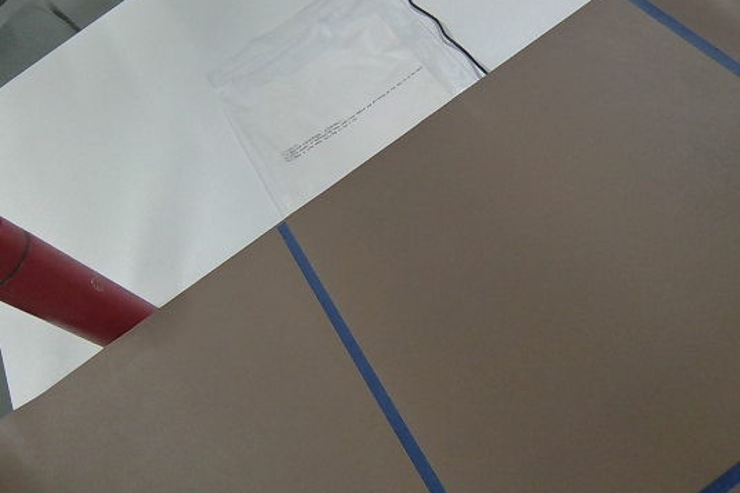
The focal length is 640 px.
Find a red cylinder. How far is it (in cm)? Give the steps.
Pixel: (47, 285)
Opposite edges: (45, 319), (78, 263)
Span in pixels = sqrt((78 - 45)^2 + (319 - 263)^2) = 65 px
Real span ≈ 5.8 cm
Depth = focal length * real span / span in pixels = 640 * 5.8 / 65 = 57.1 cm
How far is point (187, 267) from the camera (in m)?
0.77
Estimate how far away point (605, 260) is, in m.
0.50
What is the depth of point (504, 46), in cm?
77.8
